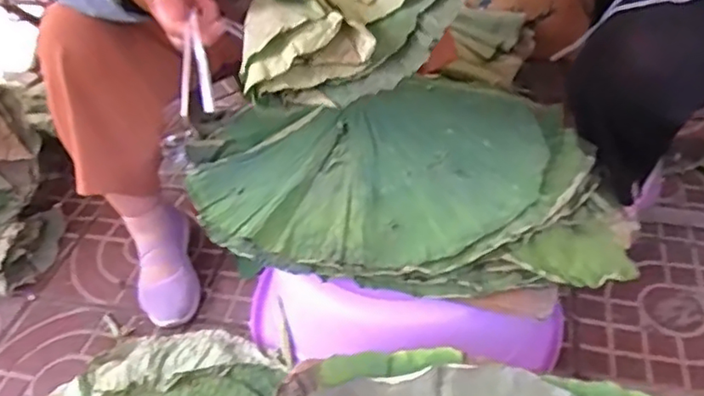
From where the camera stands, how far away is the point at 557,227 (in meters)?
0.79

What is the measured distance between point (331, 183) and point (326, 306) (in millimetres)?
183

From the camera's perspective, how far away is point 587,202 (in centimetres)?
82.2

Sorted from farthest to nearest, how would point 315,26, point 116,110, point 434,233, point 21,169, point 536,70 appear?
point 536,70 > point 21,169 > point 116,110 > point 434,233 > point 315,26

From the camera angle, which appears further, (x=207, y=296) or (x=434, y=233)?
(x=207, y=296)

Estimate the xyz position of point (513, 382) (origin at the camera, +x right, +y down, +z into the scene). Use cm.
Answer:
(14.5, 16.6, 56.2)

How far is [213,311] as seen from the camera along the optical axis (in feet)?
3.52

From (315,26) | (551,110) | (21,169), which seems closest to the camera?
(315,26)

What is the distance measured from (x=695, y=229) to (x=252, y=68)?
882mm

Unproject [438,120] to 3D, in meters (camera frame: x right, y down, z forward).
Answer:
(0.124, -0.112, 0.898)

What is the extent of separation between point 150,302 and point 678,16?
0.89 metres

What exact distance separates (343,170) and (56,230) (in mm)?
677

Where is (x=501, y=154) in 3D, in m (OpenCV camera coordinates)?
(0.205, -0.060, 0.860)

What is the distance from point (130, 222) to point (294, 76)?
561 mm

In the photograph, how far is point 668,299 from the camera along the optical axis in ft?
3.32

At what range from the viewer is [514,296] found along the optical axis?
76.7 centimetres

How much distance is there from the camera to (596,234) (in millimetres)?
803

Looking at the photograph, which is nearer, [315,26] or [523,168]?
[315,26]

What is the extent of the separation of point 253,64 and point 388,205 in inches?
10.96

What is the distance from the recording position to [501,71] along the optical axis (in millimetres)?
1363

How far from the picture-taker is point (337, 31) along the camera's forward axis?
0.63 metres

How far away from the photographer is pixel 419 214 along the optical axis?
807mm

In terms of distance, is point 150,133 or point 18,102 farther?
point 18,102
